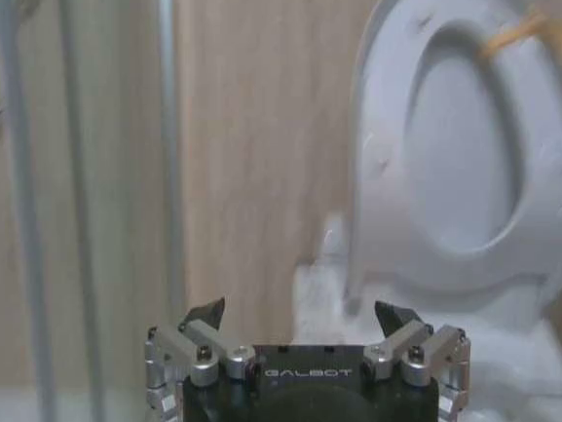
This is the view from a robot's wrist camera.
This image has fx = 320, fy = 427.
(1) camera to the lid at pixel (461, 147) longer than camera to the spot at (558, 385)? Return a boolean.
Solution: true
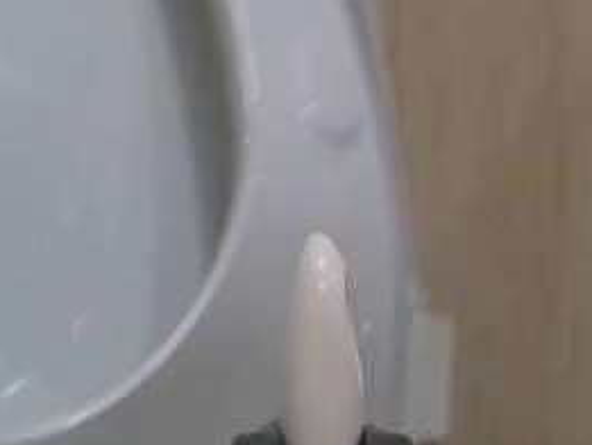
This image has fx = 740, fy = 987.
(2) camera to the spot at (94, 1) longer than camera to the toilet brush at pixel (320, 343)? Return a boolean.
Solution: true
